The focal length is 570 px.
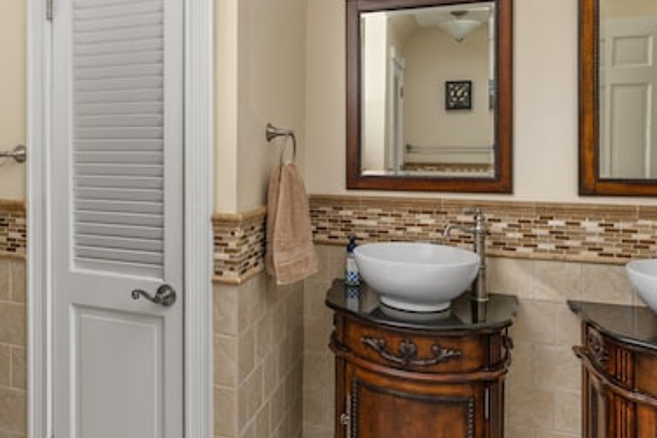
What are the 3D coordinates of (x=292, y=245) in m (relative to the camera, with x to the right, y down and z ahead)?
(-0.13, 0.09, 1.90)

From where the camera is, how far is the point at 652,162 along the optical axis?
6.84 ft

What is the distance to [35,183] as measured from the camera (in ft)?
5.94

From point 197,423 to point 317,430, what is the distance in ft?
2.86

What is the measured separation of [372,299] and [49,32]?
1428mm

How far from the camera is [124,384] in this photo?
70.7 inches

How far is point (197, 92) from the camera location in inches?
64.6

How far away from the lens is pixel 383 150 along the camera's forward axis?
230 cm

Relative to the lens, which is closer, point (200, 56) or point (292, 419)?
point (200, 56)

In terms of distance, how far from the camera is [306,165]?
237cm

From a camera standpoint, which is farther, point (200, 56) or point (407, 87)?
point (407, 87)

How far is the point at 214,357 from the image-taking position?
67.1 inches

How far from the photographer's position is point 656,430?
1710 mm

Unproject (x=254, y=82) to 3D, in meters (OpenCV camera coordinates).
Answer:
(-0.24, -0.43, 1.79)

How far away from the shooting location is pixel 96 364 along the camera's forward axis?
5.98 feet

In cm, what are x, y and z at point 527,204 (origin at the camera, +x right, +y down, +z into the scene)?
(71, -6, 218)

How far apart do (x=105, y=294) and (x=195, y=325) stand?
34 cm

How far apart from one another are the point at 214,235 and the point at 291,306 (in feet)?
2.20

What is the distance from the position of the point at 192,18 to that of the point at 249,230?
2.17 feet

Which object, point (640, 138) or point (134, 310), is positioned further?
point (640, 138)

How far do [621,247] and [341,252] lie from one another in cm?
98
